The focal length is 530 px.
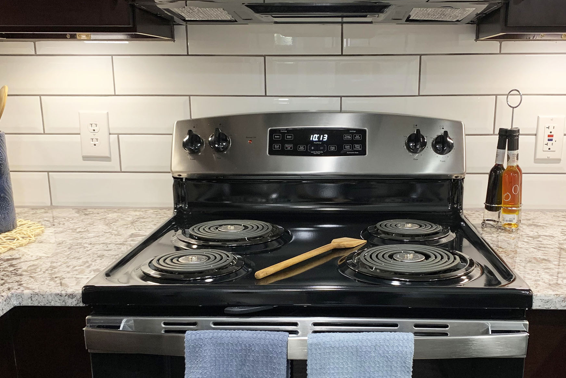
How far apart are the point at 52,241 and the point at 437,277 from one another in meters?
0.87

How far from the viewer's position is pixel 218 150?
53.9 inches

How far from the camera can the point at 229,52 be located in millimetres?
1487

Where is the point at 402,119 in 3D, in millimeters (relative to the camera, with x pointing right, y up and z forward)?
(306, 178, 1327)

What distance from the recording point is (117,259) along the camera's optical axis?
1.08 metres

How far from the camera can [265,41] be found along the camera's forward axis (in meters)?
1.48

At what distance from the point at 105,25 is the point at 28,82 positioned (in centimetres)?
51

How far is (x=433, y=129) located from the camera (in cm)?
132

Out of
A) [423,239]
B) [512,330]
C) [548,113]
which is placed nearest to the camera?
[512,330]

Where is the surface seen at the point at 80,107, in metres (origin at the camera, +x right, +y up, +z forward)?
(-0.58, 0.23, 1.55)

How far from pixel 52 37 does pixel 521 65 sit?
4.02 ft

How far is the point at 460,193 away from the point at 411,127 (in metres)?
0.21

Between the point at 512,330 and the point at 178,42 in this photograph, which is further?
the point at 178,42

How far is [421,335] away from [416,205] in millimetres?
517

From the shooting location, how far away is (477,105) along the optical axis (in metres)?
1.43

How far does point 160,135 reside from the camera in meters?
1.54

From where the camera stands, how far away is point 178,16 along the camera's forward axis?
136 centimetres

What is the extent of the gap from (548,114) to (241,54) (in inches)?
34.3

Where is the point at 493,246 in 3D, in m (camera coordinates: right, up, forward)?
(0.46, -0.13, 1.13)

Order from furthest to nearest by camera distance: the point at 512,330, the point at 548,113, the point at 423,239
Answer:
1. the point at 548,113
2. the point at 423,239
3. the point at 512,330

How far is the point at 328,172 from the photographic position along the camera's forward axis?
4.38ft

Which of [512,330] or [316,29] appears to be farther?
[316,29]

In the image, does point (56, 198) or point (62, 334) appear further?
point (56, 198)
